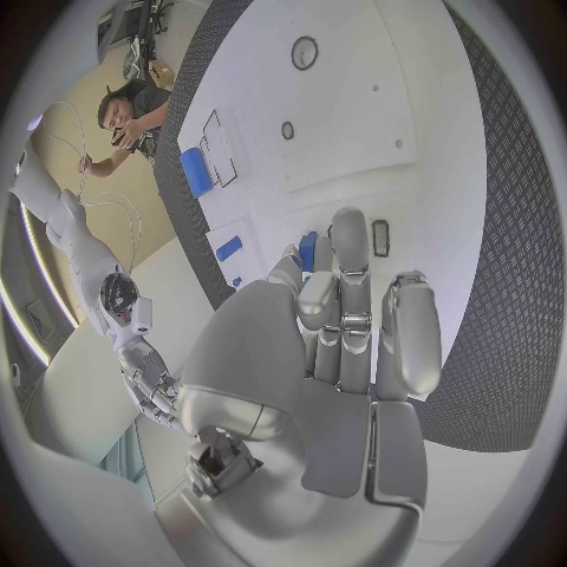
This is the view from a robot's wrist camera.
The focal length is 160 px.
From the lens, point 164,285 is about 1077 millimetres away.
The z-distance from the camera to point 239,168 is 145 millimetres.
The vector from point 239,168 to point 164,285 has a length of 1316 millimetres.
